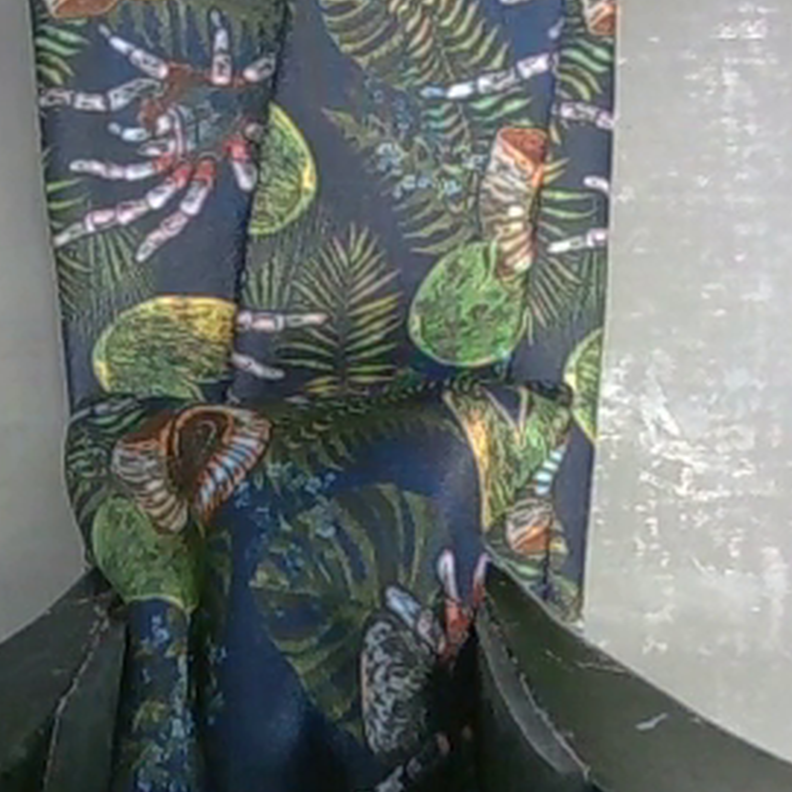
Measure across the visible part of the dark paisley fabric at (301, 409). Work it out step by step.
True size ≈ 6.7 cm
Edges: (77, 409), (594, 409)
Apparent size = 594 - 77 = 517 px
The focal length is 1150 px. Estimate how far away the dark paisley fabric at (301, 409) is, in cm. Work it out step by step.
Distance from the camera = focal length * true size / apparent size = 1150 * 6.7 / 517 = 14.9 cm
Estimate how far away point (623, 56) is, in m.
0.15
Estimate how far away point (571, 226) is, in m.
0.15
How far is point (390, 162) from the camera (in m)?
0.14
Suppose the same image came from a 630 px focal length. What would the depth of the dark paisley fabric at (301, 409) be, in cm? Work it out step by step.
Distance from the camera = focal length * true size / apparent size = 630 * 6.7 / 517 = 8.2 cm
